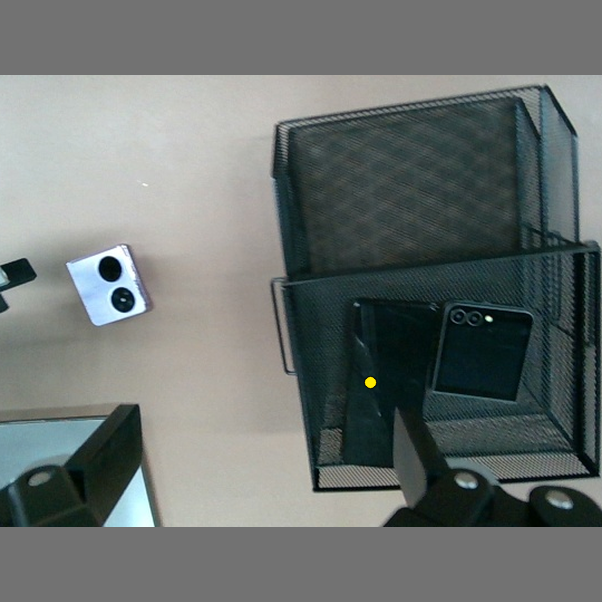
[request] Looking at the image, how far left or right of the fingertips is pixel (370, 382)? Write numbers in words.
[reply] seven centimetres right
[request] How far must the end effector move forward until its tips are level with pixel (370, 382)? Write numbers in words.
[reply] twenty-one centimetres
